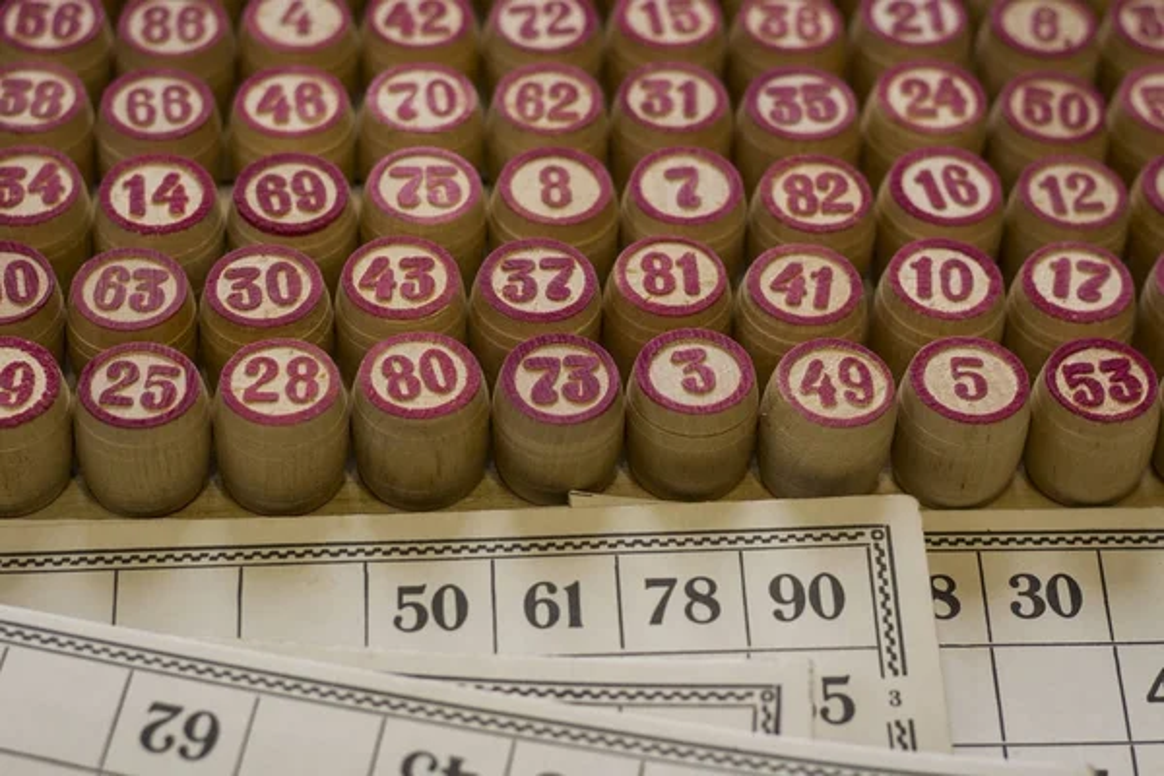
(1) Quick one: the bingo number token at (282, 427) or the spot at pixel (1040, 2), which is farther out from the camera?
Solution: The spot at pixel (1040, 2)
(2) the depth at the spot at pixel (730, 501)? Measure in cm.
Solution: 37.4 cm
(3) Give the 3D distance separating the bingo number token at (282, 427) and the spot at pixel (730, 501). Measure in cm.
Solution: 6.5 cm
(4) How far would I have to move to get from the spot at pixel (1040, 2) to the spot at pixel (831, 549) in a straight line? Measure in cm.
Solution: 11.7 cm
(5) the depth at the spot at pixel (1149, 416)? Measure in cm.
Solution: 37.0 cm
